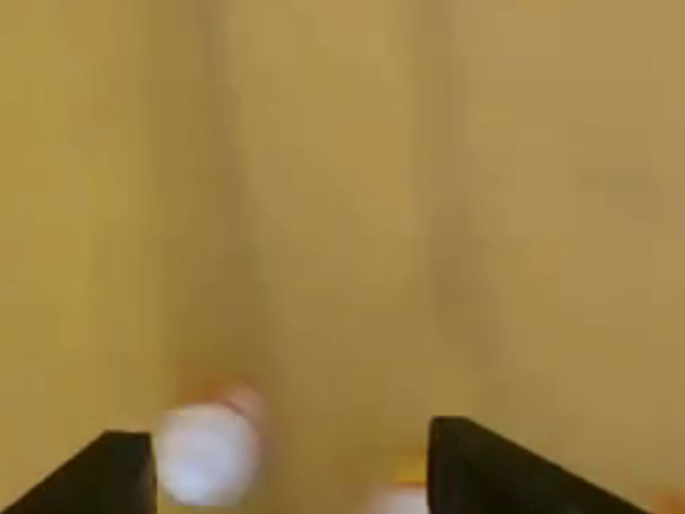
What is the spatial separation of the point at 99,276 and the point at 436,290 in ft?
0.24

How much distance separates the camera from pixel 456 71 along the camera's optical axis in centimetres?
19.8

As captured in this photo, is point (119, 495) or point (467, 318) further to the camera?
point (467, 318)

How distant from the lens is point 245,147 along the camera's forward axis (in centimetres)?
19.9

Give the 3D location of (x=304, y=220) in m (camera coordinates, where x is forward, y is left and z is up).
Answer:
(0.199, 0.009, 0.008)

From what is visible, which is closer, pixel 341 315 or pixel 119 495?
pixel 119 495

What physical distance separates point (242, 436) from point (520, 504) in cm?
9.3

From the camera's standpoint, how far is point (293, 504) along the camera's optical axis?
0.20 metres

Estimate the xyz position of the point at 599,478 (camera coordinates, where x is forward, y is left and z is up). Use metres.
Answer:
(0.200, -0.054, -0.047)

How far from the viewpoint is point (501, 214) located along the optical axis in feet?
0.65

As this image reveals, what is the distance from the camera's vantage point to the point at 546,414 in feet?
0.65

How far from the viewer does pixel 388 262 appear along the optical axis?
19.9cm

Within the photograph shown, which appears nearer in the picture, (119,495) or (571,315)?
(119,495)

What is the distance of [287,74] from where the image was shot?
0.650 ft

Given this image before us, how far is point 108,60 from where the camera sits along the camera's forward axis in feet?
0.65

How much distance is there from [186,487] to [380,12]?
0.351 feet

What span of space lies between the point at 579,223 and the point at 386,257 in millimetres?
41

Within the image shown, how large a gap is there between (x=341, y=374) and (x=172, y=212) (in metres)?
0.05

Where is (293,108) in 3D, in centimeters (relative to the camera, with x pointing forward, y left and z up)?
(19.8, 1.1, 3.2)

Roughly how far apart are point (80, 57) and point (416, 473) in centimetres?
11.9

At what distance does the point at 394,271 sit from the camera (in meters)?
0.20
